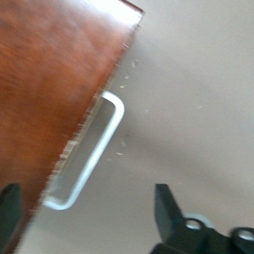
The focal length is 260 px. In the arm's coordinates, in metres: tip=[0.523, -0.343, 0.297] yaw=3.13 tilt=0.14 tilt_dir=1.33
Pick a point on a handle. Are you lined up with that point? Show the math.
Handle: pixel (97, 152)
Going straight down, the gripper lands at: (103, 93)
Error right in the image ≈ -0.012 m
Error up in the image ≈ -0.109 m
Image right, in the arm's axes = (cos(yaw), sin(yaw)) = (cos(3.13), sin(3.13)) = (-1.000, 0.012)
Image up, in the arm's axes = (-sin(yaw), cos(yaw)) = (-0.012, -1.000)
Move = error right × image right + error up × image up = -0.012 × (-1.000, 0.012) + (-0.109) × (-0.012, -1.000) = (0.013, 0.109) m
New position = tip + move = (0.523, -0.343) + (0.013, 0.109) = (0.536, -0.234) m
Distance to move = √(0.013² + 0.109²) = 0.110 m
Lined up (within 0.02 m)? 0.110 ≥ 0.02, so no
